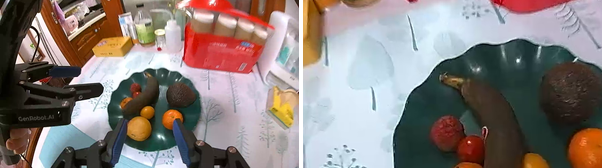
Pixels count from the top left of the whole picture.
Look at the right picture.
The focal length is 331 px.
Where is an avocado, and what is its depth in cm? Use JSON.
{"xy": [571, 92], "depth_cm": 29.6}
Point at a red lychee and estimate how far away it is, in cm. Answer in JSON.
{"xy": [448, 132], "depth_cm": 30.7}
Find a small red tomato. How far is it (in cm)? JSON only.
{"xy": [471, 149], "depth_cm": 29.6}
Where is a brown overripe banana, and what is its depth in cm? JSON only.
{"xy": [500, 141], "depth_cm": 28.0}
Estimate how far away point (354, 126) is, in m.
0.349
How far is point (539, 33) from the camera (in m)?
0.405
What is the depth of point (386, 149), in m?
0.333
